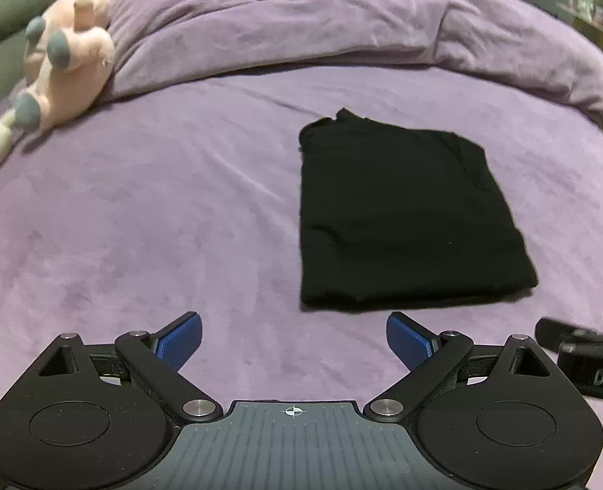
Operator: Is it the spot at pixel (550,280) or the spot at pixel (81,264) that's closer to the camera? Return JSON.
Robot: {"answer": "spot at pixel (550,280)"}
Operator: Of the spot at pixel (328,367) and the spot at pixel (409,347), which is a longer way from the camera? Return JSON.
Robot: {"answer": "spot at pixel (328,367)"}
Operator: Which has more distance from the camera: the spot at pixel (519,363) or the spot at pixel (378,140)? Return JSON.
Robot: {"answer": "spot at pixel (378,140)"}
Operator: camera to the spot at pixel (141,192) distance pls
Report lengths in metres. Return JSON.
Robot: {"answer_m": 0.379}
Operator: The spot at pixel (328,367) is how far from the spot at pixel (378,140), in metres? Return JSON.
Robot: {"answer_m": 0.272}
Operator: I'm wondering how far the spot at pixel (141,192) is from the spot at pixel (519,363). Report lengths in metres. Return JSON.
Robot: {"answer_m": 0.425}
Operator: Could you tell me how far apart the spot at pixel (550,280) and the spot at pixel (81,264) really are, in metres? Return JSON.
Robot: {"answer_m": 0.523}
